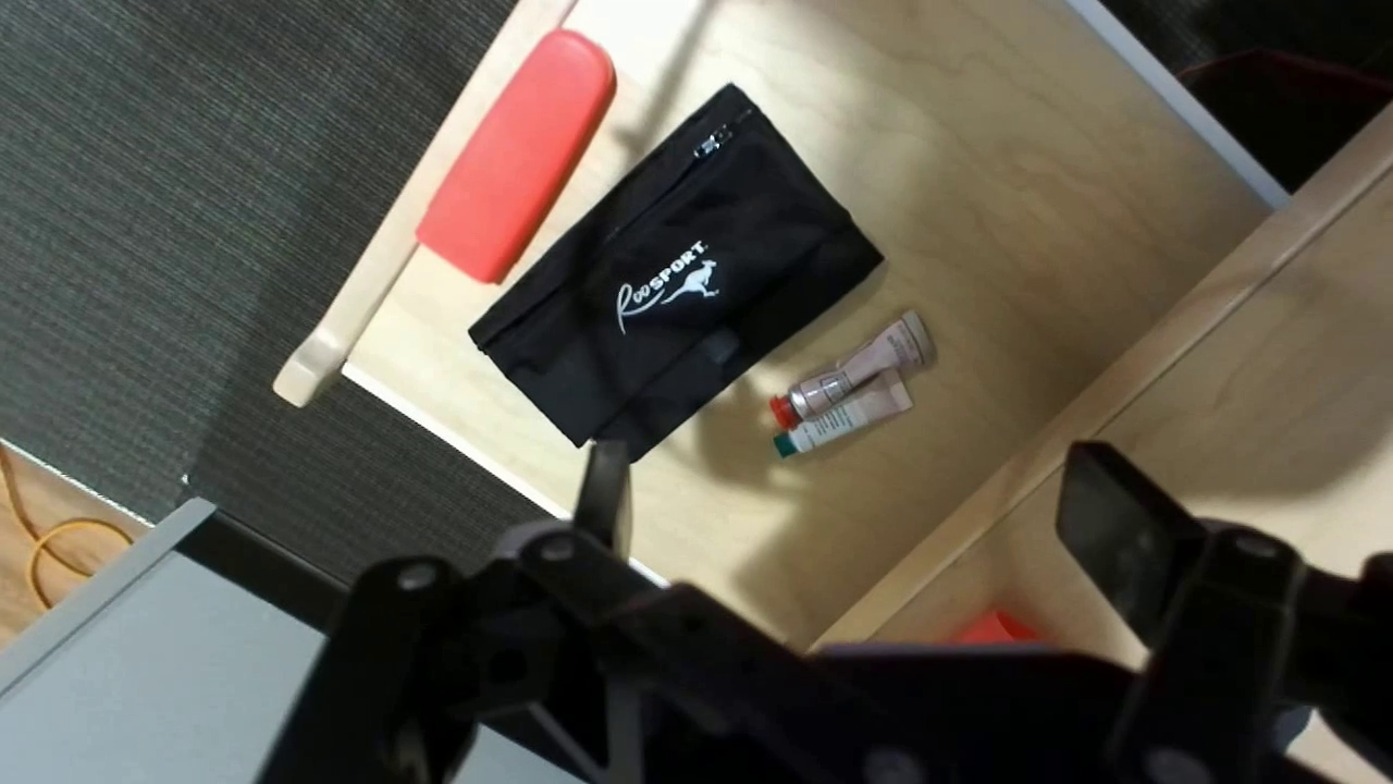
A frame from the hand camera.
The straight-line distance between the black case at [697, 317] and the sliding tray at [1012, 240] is 14.5cm.
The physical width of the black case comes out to 10.4cm.
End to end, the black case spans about 16.7cm.
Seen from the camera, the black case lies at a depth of 37.1cm.
